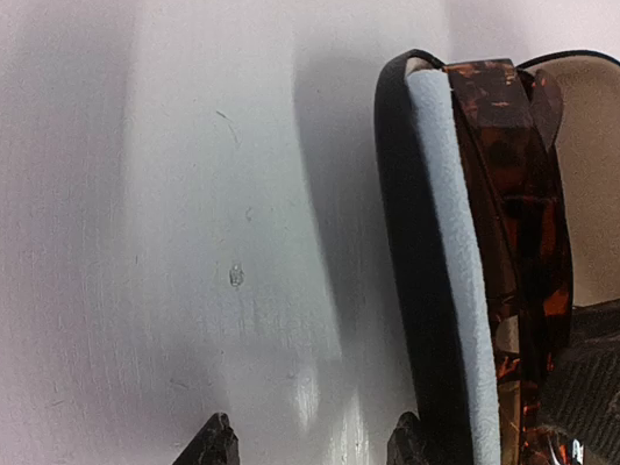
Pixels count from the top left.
Of the point at x=371, y=363 and the point at x=63, y=230, the one farther from the camera is the point at x=371, y=363.
Of the point at x=64, y=141 and the point at x=280, y=48, the one farther from the camera is the point at x=280, y=48.
Of the point at x=283, y=458 and the point at x=410, y=8, the one farther from the camera is the point at x=410, y=8.
The depth at the point at x=282, y=352 is 0.10 m.
The point at x=371, y=363 and the point at x=410, y=8 sit about 0.13 m from each other.
In the real scene, the point at x=64, y=141 and the point at x=283, y=458 are separated by 0.10 m, point to point.
